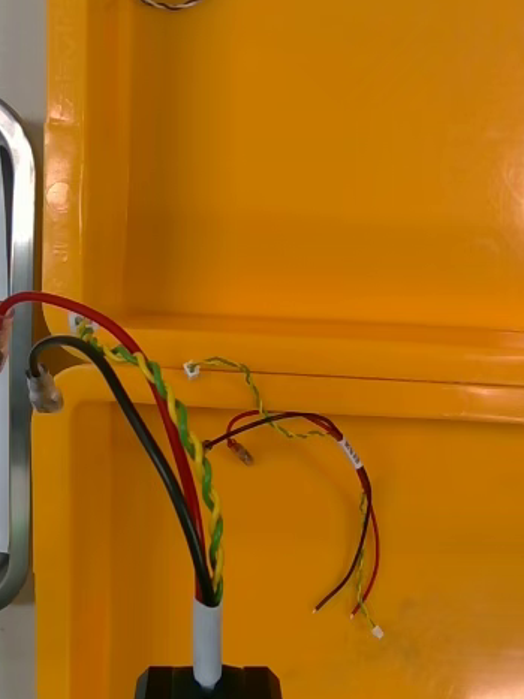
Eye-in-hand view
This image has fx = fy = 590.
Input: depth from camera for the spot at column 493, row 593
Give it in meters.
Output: about 0.317 meters
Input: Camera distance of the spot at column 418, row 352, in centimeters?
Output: about 24.1 centimeters
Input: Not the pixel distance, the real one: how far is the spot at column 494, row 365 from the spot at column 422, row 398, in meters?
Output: about 0.031 meters
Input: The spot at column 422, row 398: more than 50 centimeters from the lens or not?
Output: no
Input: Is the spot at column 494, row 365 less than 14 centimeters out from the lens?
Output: no
